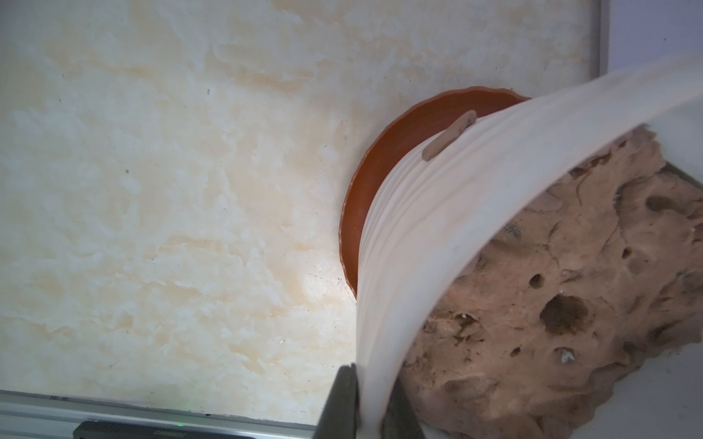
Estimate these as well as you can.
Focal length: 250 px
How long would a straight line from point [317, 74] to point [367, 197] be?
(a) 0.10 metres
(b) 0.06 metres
(a) 0.10 metres
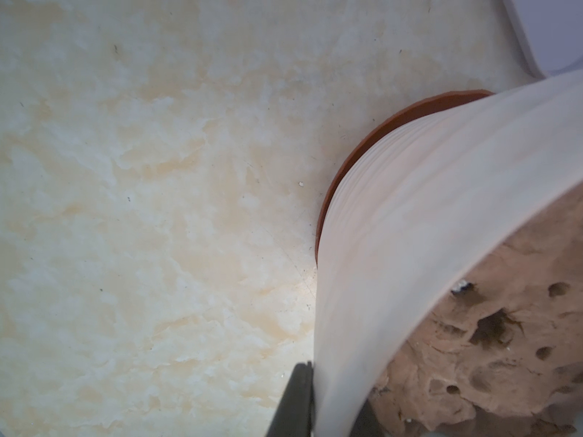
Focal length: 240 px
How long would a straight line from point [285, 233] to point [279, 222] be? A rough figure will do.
0.01 metres.
